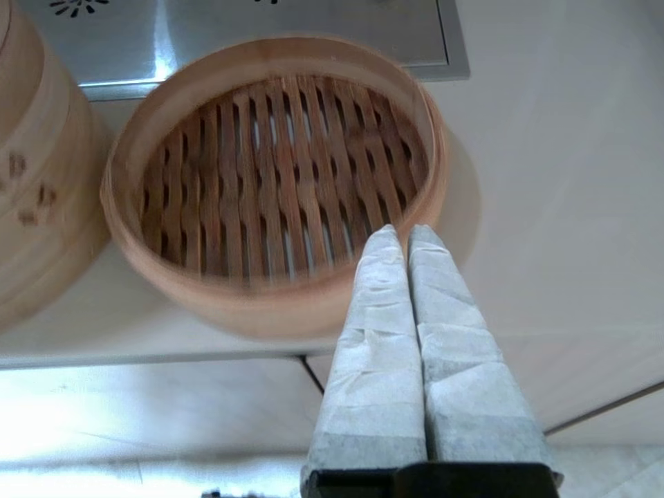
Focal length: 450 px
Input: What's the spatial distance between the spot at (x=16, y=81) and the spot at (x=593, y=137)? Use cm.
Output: I'd say 49.7 cm.
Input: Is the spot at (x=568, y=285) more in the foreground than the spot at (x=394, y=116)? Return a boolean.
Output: True
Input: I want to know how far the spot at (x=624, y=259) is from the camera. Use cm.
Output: About 37.3 cm from the camera.
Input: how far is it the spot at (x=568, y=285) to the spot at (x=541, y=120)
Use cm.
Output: Approximately 18.9 cm.
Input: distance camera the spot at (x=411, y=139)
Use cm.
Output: The depth is 41.2 cm.
